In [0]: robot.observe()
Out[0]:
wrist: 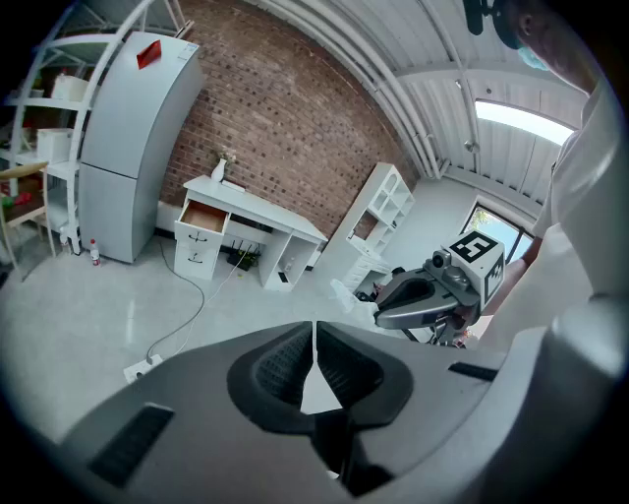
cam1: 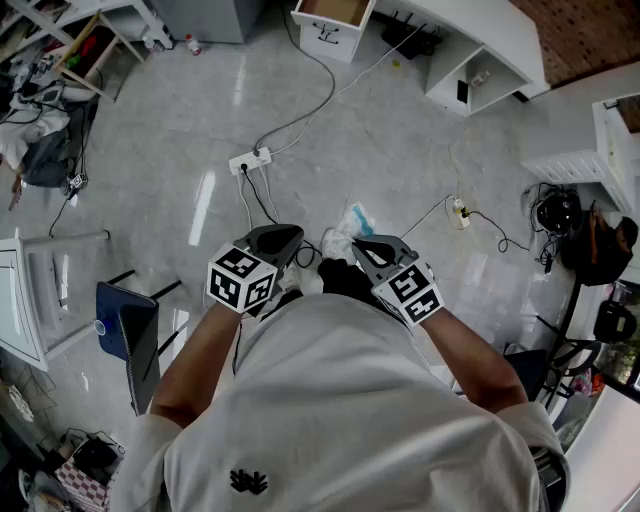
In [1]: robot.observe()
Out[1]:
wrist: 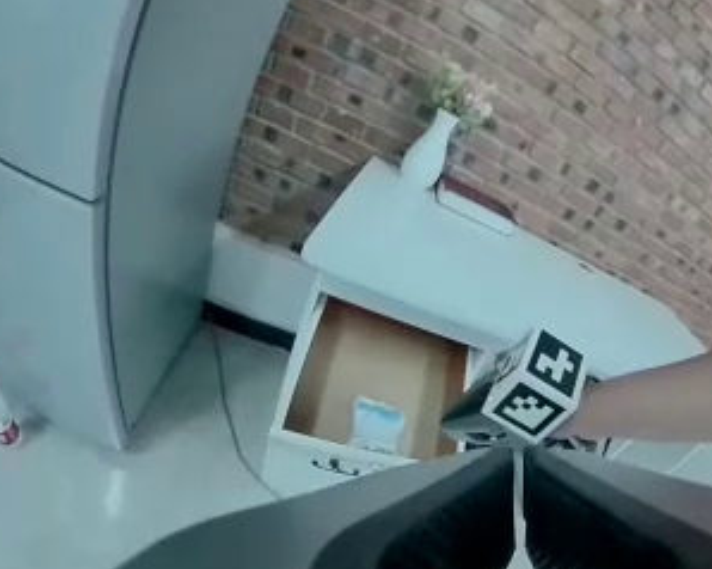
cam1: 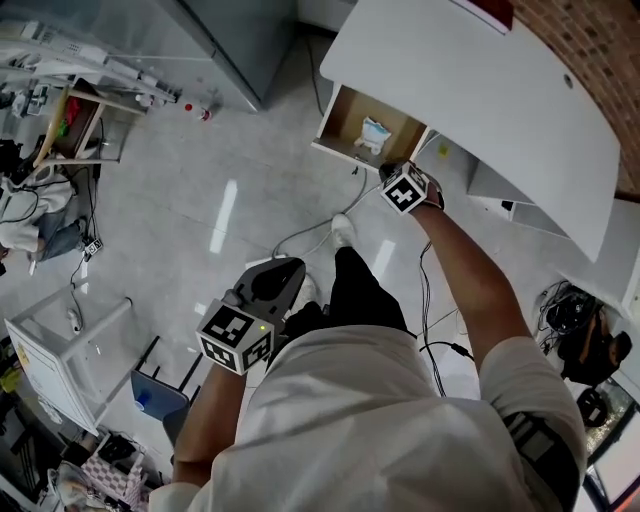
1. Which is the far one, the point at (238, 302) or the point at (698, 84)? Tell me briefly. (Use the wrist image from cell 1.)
Farther: the point at (238, 302)
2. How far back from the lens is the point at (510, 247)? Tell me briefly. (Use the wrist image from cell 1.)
Maybe 0.97 meters.
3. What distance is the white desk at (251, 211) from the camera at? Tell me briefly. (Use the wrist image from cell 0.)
Around 1.11 meters.
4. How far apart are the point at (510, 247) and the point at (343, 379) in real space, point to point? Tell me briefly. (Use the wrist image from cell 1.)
They're about 0.59 meters apart.
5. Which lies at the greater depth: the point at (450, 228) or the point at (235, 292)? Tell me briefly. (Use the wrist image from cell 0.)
The point at (450, 228).
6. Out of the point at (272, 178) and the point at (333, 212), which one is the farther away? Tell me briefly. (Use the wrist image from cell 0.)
The more distant is the point at (333, 212).
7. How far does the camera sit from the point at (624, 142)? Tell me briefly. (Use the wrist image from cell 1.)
Close to 0.94 meters.
